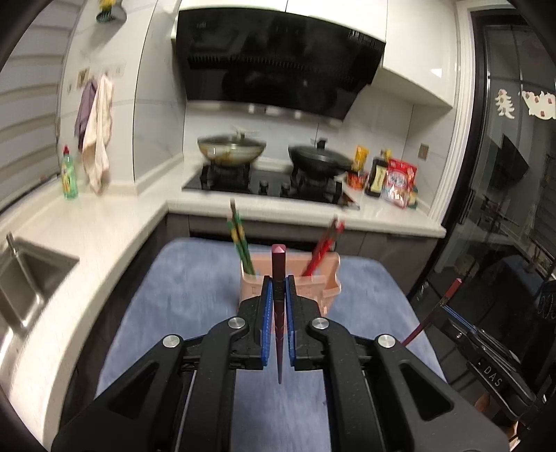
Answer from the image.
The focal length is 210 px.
[request] Give the pixel coordinates of the blue-grey mat.
[reply] (181, 299)
